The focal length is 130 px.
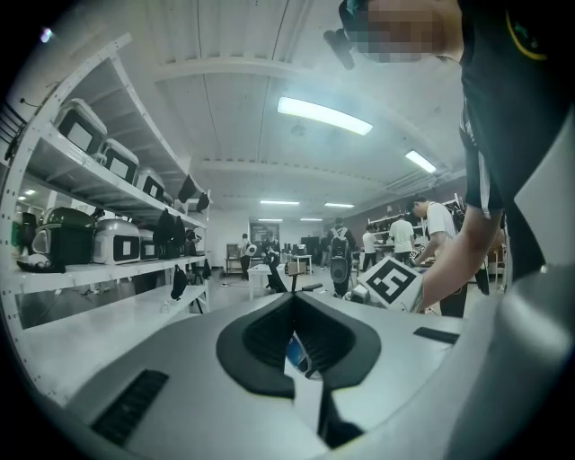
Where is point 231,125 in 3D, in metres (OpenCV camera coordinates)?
(-0.848, -1.514, 1.636)

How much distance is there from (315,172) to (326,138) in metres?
1.037

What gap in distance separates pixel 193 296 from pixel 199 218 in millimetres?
4336

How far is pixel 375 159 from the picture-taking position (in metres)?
2.491

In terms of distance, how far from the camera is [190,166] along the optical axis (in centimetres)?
190.1

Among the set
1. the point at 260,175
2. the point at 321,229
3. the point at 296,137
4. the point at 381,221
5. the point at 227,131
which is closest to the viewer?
the point at 227,131

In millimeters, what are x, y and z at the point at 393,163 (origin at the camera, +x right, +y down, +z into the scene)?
(2460, -1508, 2569)

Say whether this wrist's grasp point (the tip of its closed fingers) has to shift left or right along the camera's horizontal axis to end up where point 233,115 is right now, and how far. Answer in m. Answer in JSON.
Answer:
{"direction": "left", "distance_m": 0.770}

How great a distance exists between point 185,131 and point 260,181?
81.05 inches

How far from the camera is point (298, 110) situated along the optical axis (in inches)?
45.94

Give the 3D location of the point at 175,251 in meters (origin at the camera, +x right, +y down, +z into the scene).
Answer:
(-1.146, 0.238, 1.132)

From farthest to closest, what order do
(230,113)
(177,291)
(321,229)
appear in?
(321,229), (230,113), (177,291)

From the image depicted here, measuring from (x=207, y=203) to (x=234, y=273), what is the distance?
159.42 inches

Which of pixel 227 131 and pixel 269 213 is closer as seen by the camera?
pixel 227 131

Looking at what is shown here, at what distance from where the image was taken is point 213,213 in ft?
15.461

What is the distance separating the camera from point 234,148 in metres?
2.158

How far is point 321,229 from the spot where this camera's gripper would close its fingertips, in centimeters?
523.6

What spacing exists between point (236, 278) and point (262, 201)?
9.048ft

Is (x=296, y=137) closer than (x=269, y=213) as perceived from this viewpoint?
Yes

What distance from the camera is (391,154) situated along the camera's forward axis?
2257 mm

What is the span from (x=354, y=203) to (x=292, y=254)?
313.9 centimetres

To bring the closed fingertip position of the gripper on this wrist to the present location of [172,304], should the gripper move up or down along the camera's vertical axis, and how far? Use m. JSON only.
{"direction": "down", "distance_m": 0.624}

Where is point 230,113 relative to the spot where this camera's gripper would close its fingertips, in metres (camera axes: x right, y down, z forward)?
(-0.797, -1.600, 1.322)

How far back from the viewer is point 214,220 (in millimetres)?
4717

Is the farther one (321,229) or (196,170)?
(321,229)

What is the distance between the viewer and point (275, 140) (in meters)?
2.060

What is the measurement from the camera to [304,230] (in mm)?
5086
